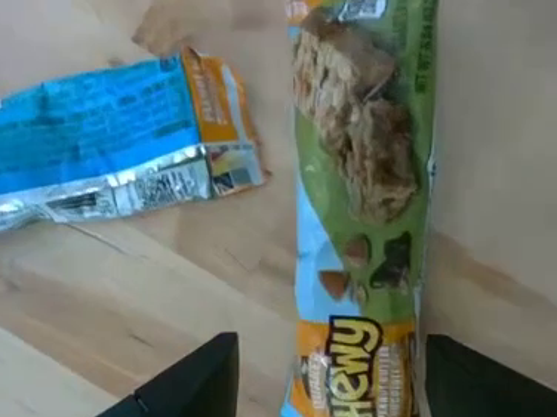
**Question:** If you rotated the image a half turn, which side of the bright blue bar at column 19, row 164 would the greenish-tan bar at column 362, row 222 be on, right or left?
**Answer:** left

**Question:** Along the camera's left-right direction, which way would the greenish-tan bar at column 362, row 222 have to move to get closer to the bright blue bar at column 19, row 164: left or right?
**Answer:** left

